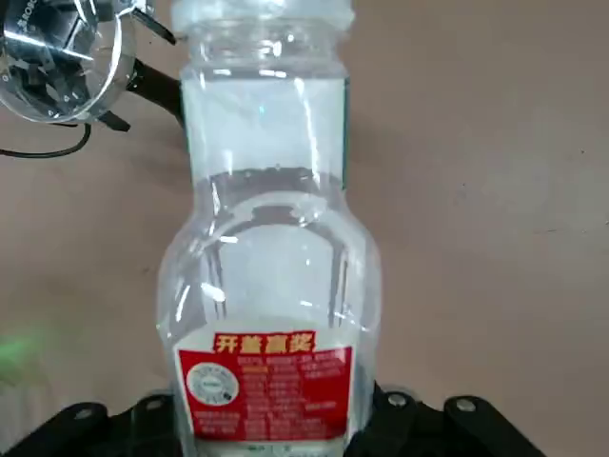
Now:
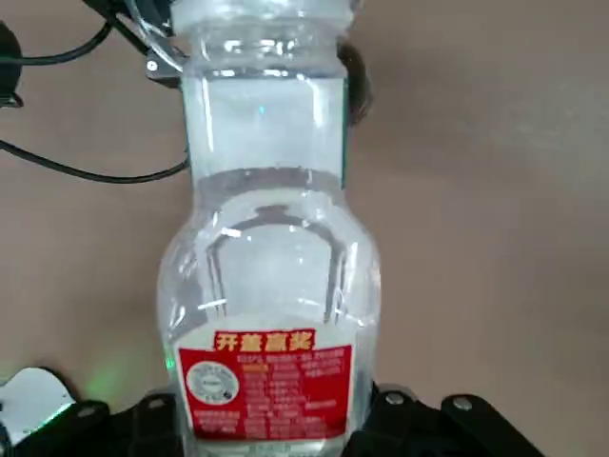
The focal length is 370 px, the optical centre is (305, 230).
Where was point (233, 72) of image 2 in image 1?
moved
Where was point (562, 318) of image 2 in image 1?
[404, 357]
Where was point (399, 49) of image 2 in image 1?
hidden
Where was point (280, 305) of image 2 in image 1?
moved
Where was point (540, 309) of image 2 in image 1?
[387, 346]
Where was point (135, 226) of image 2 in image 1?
[67, 208]
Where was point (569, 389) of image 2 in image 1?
hidden
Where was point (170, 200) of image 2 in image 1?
[100, 192]
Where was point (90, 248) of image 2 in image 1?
[25, 220]
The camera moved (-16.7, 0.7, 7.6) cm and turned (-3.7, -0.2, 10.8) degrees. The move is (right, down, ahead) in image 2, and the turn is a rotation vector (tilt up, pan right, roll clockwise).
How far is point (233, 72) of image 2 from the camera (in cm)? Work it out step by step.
In image 1: it moved, so can't triangulate
Depth by eye ≈ 11.9 cm
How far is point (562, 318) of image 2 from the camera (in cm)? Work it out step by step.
In image 1: (404, 357)
Lens distortion: small
Corrected for the turn = (404, 357) rotated by (3.7, 0.2, -10.8) degrees = (423, 311)
Shift in x = 423 - 562 = -139 px
Pixels from centre = 423 - 305 = 118 px
Depth = (focal length · move right - pixels from centre · move ahead) / shift = (370 · (-16.7) - 118 · 7.6) / (-139) = (-6179 - 896.8) / (-139) = -7075.8 / (-139) = 50.9 cm
